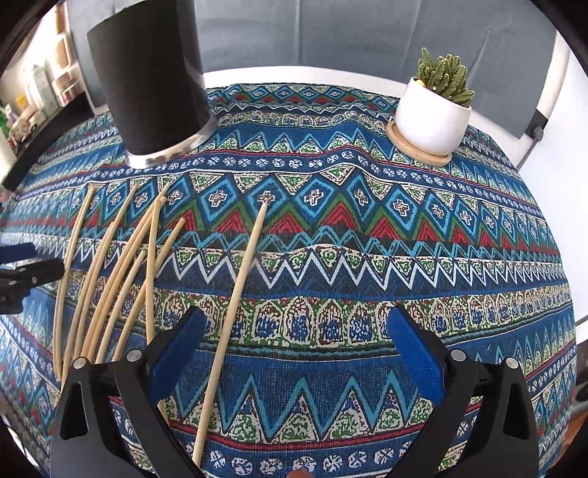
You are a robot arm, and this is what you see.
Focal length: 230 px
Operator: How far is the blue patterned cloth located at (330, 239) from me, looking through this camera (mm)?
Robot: Maybe 132 millimetres.
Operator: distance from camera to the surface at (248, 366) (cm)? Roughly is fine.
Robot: Around 10 centimetres.
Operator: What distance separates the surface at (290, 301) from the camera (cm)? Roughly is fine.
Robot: I'd estimate 12 centimetres.
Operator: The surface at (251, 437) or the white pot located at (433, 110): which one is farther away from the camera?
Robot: The white pot located at (433, 110), I'd say.
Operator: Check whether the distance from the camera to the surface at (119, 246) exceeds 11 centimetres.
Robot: yes
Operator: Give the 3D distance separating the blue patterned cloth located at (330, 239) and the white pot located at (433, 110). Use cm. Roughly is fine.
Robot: Approximately 16 centimetres.
